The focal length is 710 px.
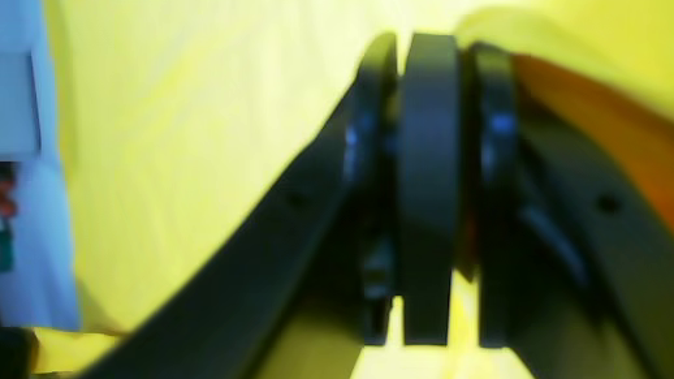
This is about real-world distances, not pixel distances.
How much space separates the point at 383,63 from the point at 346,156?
0.072ft

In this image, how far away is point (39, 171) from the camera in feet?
2.528

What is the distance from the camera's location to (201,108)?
385 mm

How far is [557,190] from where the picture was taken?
0.082 meters

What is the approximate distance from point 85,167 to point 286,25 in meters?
0.357

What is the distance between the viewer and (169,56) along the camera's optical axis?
0.419 m

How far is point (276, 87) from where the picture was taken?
311 mm

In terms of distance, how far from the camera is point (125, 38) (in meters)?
0.482

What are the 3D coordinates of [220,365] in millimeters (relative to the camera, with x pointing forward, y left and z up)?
(65, 10, -15)

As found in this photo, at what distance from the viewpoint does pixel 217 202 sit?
380 mm

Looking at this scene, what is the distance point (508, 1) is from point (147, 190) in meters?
0.334

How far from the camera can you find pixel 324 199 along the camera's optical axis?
0.277 ft

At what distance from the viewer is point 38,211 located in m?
0.788

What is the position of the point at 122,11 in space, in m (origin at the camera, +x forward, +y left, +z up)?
(0.482, 0.135, 0.116)

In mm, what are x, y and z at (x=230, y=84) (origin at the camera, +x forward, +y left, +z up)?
(350, 48, 51)
